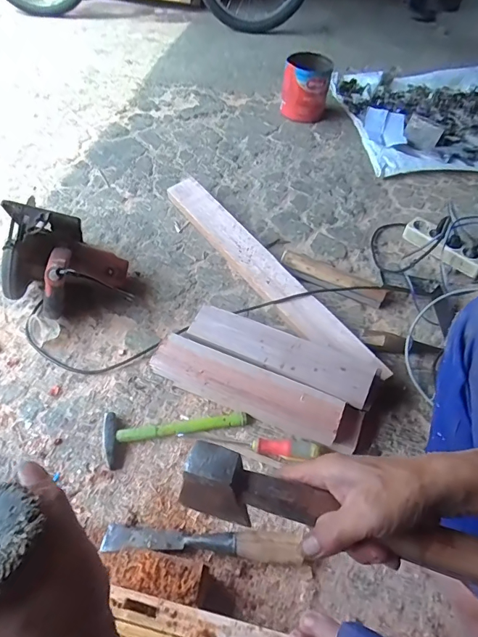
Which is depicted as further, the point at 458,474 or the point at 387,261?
the point at 387,261

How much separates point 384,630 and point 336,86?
1.548 metres

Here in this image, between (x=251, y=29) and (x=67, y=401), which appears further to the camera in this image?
(x=251, y=29)

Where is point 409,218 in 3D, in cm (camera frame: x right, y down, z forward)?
(45.5, -26.8, 111.3)

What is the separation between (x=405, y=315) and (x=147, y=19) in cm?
172.0

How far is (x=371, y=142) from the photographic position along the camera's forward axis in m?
1.251

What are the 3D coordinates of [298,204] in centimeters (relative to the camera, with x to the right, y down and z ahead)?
(15.5, -29.6, 108.6)

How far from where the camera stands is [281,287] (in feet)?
2.813

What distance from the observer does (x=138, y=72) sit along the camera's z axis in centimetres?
145.1

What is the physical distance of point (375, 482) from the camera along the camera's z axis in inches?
12.68

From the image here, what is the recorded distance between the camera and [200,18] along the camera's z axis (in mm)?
1706

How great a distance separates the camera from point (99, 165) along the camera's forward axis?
3.728ft

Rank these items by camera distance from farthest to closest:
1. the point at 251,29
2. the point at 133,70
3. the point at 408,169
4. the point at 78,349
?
1. the point at 251,29
2. the point at 133,70
3. the point at 408,169
4. the point at 78,349

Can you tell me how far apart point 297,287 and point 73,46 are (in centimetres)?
142.0

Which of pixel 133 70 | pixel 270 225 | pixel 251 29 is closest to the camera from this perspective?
pixel 270 225

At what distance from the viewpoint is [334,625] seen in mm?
448

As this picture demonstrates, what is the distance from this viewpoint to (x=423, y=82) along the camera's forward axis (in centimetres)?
153.3

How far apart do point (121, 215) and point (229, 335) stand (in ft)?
1.594

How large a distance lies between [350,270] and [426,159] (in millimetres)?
541

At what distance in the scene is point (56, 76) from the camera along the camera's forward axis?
141.8 cm

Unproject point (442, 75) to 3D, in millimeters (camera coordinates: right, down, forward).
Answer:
(737, -880, 1507)

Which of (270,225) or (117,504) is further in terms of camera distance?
(270,225)

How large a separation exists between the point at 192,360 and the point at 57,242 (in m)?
0.351
